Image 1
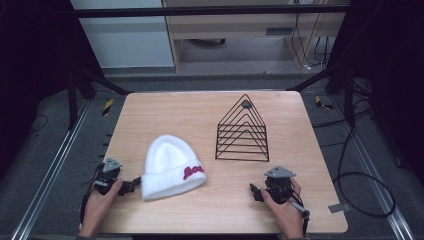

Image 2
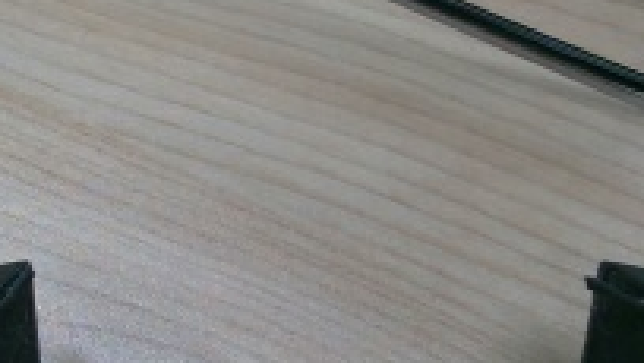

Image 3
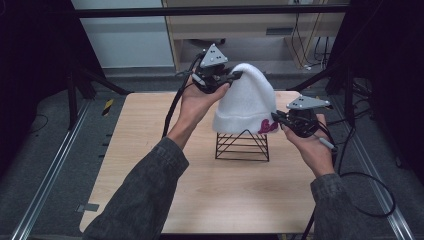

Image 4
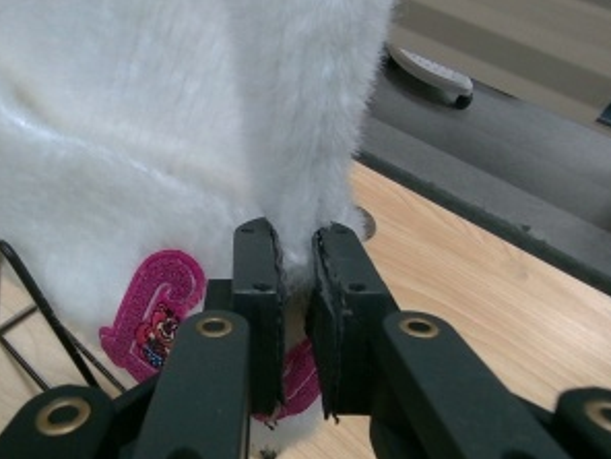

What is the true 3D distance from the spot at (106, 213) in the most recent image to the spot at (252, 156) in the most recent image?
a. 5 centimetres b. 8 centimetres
a
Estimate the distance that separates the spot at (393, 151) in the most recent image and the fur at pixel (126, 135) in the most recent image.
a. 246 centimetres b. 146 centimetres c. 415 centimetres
b
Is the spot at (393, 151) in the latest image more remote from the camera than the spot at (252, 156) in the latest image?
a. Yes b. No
a
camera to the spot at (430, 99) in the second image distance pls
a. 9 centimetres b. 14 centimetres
b
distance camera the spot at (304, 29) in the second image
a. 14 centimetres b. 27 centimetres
a
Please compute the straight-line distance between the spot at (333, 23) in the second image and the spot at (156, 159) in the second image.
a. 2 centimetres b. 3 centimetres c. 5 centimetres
c
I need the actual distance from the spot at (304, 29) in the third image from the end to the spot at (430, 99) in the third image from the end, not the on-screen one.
3 centimetres
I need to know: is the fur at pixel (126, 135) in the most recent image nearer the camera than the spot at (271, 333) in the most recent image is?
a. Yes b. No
b
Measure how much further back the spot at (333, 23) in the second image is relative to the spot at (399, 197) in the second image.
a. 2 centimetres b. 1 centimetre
a
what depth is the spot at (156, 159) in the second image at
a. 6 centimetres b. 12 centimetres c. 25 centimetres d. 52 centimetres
b
